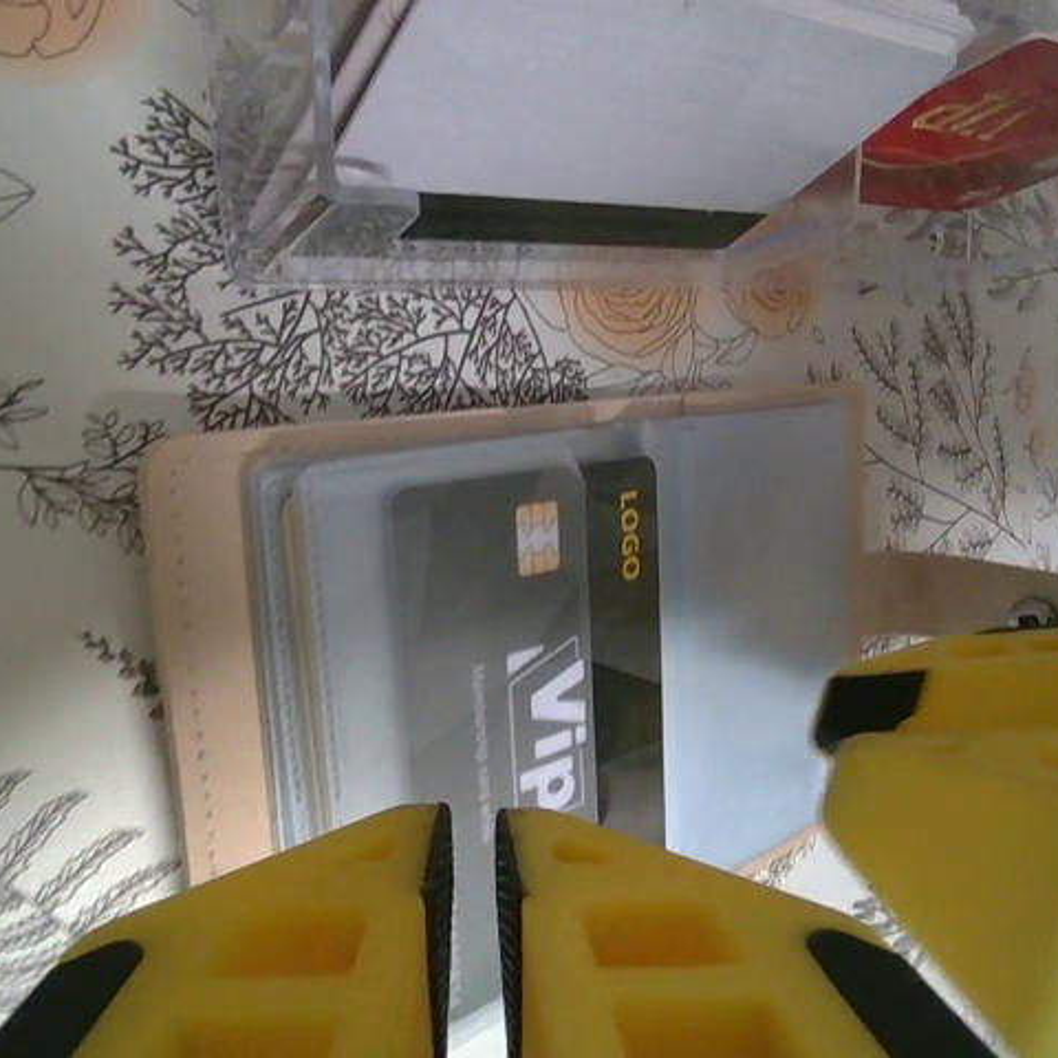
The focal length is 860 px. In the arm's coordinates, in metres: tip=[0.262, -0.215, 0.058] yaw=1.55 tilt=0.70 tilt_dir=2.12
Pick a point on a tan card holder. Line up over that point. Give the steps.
Tan card holder: at (199, 664)
Where the gripper would land: (331, 755)
Gap right in the image ≈ -0.016 m
Gap up in the image ≈ 0.015 m
Image right, in the arm's axes = (cos(yaw), sin(yaw)) = (cos(1.55), sin(1.55)) = (0.021, 1.000)
Image up, in the arm's axes = (-sin(yaw), cos(yaw)) = (-1.000, 0.021)
Move = gap right × image right + gap up × image up = -0.016 × (0.021, 1.000) + 0.015 × (-1.000, 0.021) = (-0.015, -0.016) m
New position = tip + move = (0.262, -0.215) + (-0.015, -0.016) = (0.247, -0.231) m
Distance to move = √((-0.015)² + (-0.016)²) = 0.022 m
Lined up before moving (within 0.02 m)? 0.022 ≥ 0.02, so no
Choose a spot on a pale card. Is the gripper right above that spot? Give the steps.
Pale card: at (629, 91)
Where the gripper would land: (331, 755)
Gap right in the image ≈ 0.026 m
Gap up in the image ≈ 0.087 m
Image right, in the arm's axes = (cos(yaw), sin(yaw)) = (cos(1.55), sin(1.55)) = (0.021, 1.000)
Image up, in the arm's axes = (-sin(yaw), cos(yaw)) = (-1.000, 0.021)
Move = gap right × image right + gap up × image up = 0.026 × (0.021, 1.000) + 0.087 × (-1.000, 0.021) = (-0.086, 0.028) m
New position = tip + move = (0.262, -0.215) + (-0.086, 0.028) = (0.176, -0.187) m
Distance to move = √((-0.086)² + 0.028²) = 0.090 m
Lined up (within 0.02 m)? 0.090 ≥ 0.02, so no
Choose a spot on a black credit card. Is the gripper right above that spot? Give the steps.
Black credit card: at (552, 640)
Where the gripper would land: (331, 755)
Gap right in the image ≈ 0.040 m
Gap up in the image ≈ 0.012 m
Image right, in the arm's axes = (cos(yaw), sin(yaw)) = (cos(1.55), sin(1.55)) = (0.021, 1.000)
Image up, in the arm's axes = (-sin(yaw), cos(yaw)) = (-1.000, 0.021)
Move = gap right × image right + gap up × image up = 0.040 × (0.021, 1.000) + 0.012 × (-1.000, 0.021) = (-0.011, 0.040) m
New position = tip + move = (0.262, -0.215) + (-0.011, 0.040) = (0.251, -0.175) m
Distance to move = √((-0.011)² + 0.040²) = 0.041 m
Lined up (within 0.02 m)? 0.041 ≥ 0.02, so no
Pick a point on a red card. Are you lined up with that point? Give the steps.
Red card: at (1003, 122)
Where the gripper would land: (331, 755)
Gap right in the image ≈ 0.122 m
Gap up in the image ≈ 0.102 m
Image right, in the arm's axes = (cos(yaw), sin(yaw)) = (cos(1.55), sin(1.55)) = (0.021, 1.000)
Image up, in the arm's axes = (-sin(yaw), cos(yaw)) = (-1.000, 0.021)
Move = gap right × image right + gap up × image up = 0.122 × (0.021, 1.000) + 0.102 × (-1.000, 0.021) = (-0.099, 0.124) m
New position = tip + move = (0.262, -0.215) + (-0.099, 0.124) = (0.163, -0.091) m
Distance to move = √((-0.099)² + 0.124²) = 0.159 m
Lined up (within 0.02 m)? 0.159 ≥ 0.02, so no
